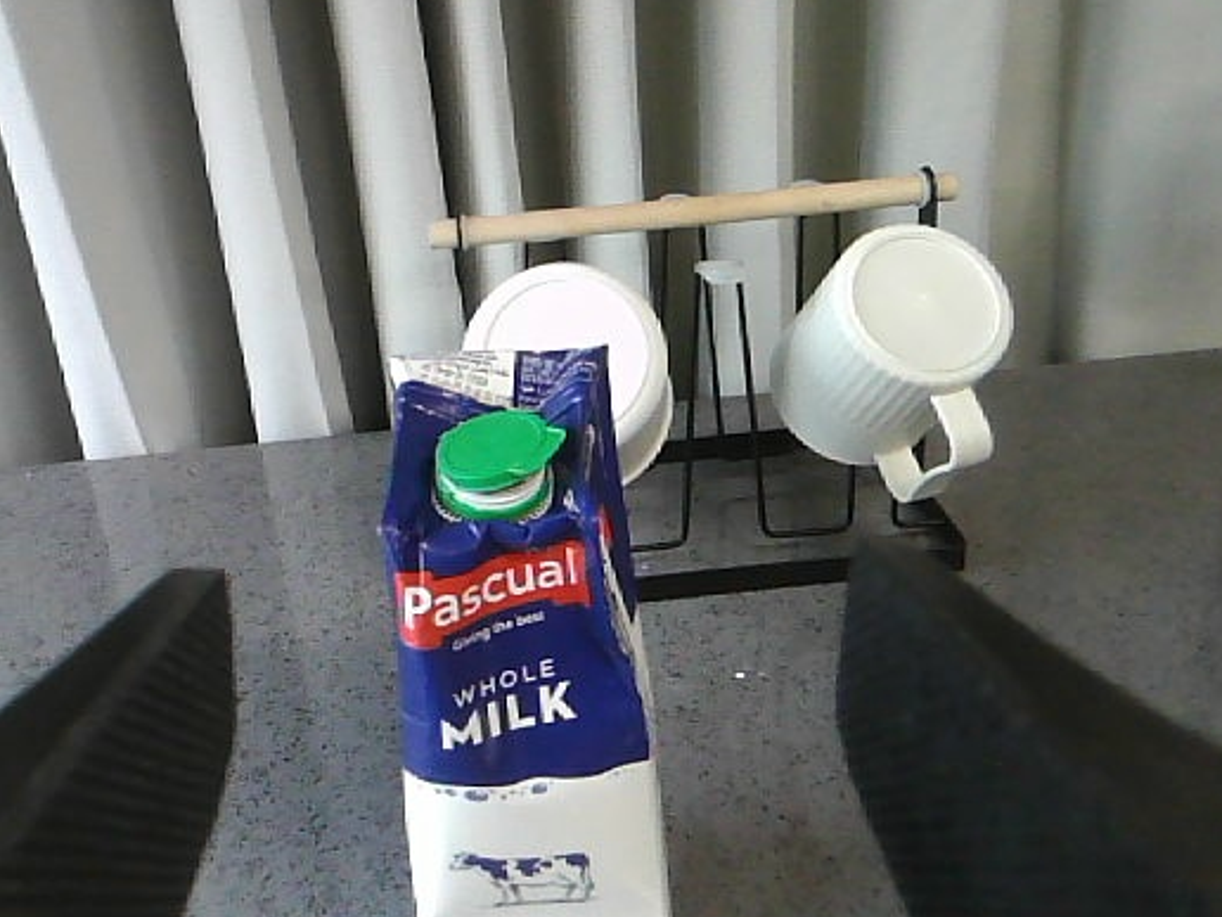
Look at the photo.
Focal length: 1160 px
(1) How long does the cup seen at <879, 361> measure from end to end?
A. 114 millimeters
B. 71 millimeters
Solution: A. 114 millimeters
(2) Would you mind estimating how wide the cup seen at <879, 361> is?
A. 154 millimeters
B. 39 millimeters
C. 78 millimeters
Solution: C. 78 millimeters
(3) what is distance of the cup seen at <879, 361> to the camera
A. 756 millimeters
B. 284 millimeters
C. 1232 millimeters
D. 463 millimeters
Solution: D. 463 millimeters
